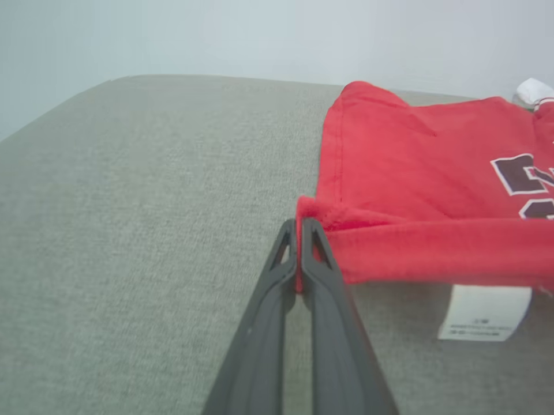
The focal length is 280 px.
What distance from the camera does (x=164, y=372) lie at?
0.424ft

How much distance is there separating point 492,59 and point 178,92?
1.842 feet

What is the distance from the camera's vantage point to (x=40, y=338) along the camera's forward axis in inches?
5.53

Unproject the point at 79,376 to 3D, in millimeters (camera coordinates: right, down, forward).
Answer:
(-93, 79, 129)

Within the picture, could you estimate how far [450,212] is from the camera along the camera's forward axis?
183mm

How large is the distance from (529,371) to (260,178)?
19.6 cm

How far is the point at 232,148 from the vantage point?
247 mm

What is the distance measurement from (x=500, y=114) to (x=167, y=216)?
337mm

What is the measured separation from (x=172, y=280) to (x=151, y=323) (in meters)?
0.025

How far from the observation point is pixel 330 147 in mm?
241

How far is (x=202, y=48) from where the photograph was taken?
0.547 meters

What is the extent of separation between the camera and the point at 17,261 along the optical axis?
6.75 inches

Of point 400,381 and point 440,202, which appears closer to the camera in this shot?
point 400,381

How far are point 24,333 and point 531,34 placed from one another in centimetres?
76.9

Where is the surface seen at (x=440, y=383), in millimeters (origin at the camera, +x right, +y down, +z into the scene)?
(77, 83, 120)

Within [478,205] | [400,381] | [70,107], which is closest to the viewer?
[400,381]

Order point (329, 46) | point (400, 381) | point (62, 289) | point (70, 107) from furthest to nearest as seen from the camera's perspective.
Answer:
point (329, 46) → point (70, 107) → point (62, 289) → point (400, 381)

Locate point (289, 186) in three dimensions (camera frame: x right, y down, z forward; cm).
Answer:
(1.0, -1.5, 20.9)

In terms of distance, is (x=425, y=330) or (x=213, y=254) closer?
(x=425, y=330)

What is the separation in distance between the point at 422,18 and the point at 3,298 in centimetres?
64.8

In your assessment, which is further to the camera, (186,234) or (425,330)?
(186,234)

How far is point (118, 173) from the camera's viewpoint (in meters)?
0.227

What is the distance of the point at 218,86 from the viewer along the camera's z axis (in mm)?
374
